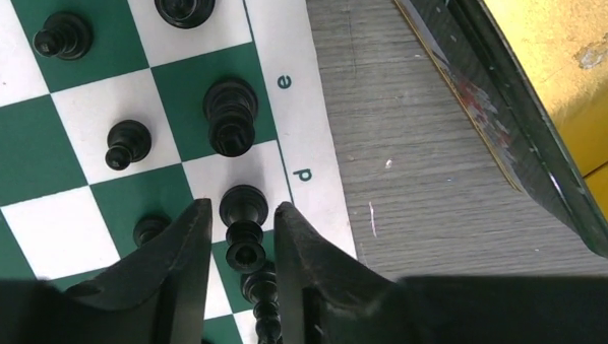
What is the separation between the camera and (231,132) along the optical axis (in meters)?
0.124

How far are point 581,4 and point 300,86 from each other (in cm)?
10.0

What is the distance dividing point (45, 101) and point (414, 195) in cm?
14.5

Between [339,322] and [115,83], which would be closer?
[339,322]

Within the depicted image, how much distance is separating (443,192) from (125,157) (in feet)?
0.405

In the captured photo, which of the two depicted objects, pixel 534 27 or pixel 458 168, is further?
pixel 458 168

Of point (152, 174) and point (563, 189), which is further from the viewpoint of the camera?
point (152, 174)

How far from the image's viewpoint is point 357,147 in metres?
0.171

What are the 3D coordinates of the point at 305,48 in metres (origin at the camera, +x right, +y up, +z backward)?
(0.000, 0.043, -0.152)

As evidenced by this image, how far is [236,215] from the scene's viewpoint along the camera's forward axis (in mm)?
160

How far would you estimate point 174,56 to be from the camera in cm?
14.6

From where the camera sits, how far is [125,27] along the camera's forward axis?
0.459 feet

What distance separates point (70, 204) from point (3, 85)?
50mm

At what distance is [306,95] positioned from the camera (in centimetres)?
15.9

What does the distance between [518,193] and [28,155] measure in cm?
19.2

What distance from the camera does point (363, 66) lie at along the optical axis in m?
0.159

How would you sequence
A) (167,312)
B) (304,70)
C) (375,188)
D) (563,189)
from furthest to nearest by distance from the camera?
(375,188) → (304,70) → (563,189) → (167,312)

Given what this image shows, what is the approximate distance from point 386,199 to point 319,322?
0.123 metres

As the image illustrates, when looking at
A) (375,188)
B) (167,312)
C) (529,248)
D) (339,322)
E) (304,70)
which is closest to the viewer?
(339,322)

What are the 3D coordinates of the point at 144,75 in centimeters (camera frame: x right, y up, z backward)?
(-5.6, 3.4, -14.7)

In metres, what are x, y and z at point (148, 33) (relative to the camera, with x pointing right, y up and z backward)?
(-0.052, 0.047, -0.142)

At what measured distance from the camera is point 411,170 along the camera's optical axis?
0.179 m

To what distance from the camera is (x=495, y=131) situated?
0.155 m
